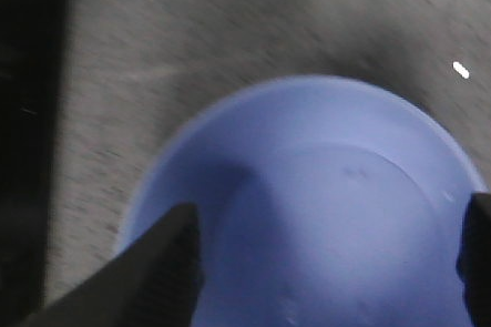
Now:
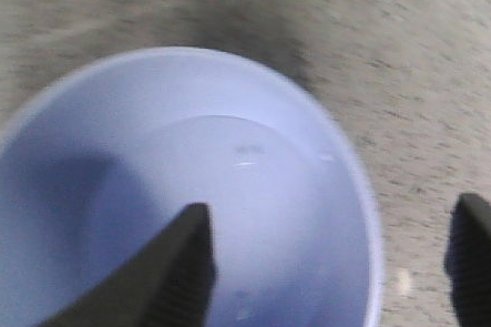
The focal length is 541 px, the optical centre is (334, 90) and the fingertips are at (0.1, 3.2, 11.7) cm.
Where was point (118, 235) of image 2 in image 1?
[246, 237]
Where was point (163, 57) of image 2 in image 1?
[306, 85]
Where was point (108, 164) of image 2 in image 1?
[246, 174]
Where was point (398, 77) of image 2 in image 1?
out of view
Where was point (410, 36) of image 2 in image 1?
out of view
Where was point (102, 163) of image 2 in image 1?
[242, 172]
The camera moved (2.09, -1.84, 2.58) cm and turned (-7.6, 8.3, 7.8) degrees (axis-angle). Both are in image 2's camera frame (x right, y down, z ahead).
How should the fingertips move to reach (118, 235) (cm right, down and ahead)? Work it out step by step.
In image 1: (246, 237)
Lens distortion: small
With the camera's turn undone = (246, 237) rotated by (7.6, -8.3, -7.8) degrees = (183, 182)
Disparity in x = 183 − 118 = 65 px
Pixels from centre = 183 − 334 = -151 px
Depth = (focal length × move right − pixels from centre × move ahead) / disparity = (541 × 2.09 − (-151) × 2.58) / 65 = (1130.69 − (-389.58)) / 65 = 1520.27 / 65 = 23.4 cm
Right of the camera = (x − centre x) × depth / focal length = (118 − 334) × 23.4 / 541 = -9.3 cm
Down from the camera = (y − centre y) × depth / focal length = (235 − 90) × 23.4 / 541 = 6.3 cm
Offset = (right, down, depth) − fingertips = (-9.3, 6.3, 23.4) − (0.1, 3.2, 11.7) = (-9.4, 3.1, 11.7) cm
If I closed now, would that point be between the fingertips? no
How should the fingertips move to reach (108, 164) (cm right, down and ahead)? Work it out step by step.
In image 1: (246, 174)
Lens distortion: small
With the camera's turn undone = (246, 174) rotated by (7.6, -8.3, -7.8) degrees = (173, 120)
Disparity in x = 173 − 108 = 65 px
Pixels from centre = 173 − 334 = -161 px
Depth = (focal length × move right − pixels from centre × move ahead) / disparity = (541 × 2.09 − (-161) × 2.58) / 65 = (1130.69 − (-415.38)) / 65 = 1546.07 / 65 = 23.8 cm
Right of the camera = (x − centre x) × depth / focal length = (108 − 334) × 23.8 / 541 = -9.9 cm
Down from the camera = (y − centre y) × depth / focal length = (164 − 90) × 23.8 / 541 = 3.3 cm
Offset = (right, down, depth) − fingertips = (-9.9, 3.3, 23.8) − (0.1, 3.2, 11.7) = (-10.0, 0.1, 12.1) cm
If I closed now, would that point be between the fingertips? no
